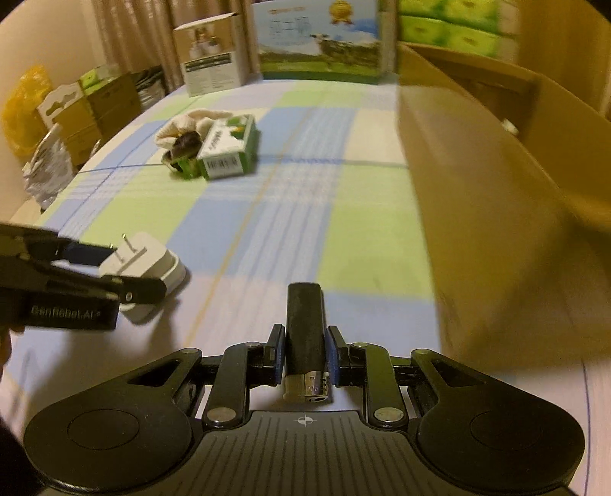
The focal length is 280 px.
Question: What's the distance to the spot at pixel (128, 49) from the camera position? No need to be exact. Don't use digits.
Answer: One hundred sixteen centimetres

Question: More than 10 centimetres between the camera and the spot at pixel (204, 260)? Reply YES or NO.
Answer: YES

Question: Distance between the spot at pixel (276, 103) and the spot at pixel (504, 333) please
No need to be exact. Don't use digits.
Answer: Forty-nine centimetres

Question: The spot at pixel (504, 333) closer than 17 centimetres to the lens? Reply YES or NO.
Answer: YES

Question: Please report the distance between the lens and the spot at pixel (318, 399). No need to be exact. Don't use digits.
Answer: Thirteen centimetres

